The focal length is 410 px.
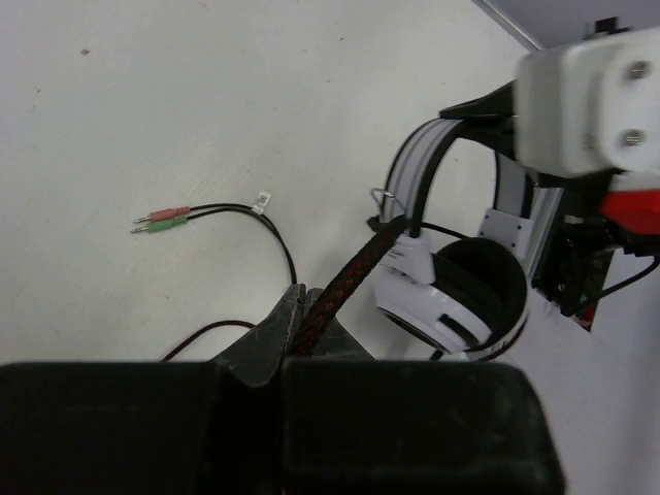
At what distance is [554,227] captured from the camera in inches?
20.45

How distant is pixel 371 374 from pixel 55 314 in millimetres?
371

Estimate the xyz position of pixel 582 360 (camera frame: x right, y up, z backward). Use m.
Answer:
(0.328, -0.138, -0.506)

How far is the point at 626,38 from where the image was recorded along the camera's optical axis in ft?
0.40

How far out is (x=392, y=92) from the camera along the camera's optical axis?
1.570ft

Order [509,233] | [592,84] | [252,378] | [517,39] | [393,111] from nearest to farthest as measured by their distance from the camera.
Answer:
1. [252,378]
2. [592,84]
3. [509,233]
4. [393,111]
5. [517,39]

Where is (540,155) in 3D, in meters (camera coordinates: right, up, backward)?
(0.076, 0.033, -0.140)

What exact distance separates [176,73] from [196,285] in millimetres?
210

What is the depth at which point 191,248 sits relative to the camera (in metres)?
0.37

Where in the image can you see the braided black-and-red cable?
[355, 270]

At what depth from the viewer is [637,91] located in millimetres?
121

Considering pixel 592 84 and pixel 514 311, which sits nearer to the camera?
pixel 592 84

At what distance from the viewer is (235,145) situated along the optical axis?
40.3 cm

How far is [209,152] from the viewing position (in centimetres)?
39.3

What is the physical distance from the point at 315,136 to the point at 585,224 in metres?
0.35

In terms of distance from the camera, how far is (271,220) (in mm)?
403

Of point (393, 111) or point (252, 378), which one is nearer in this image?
point (252, 378)

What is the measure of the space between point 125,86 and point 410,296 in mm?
324
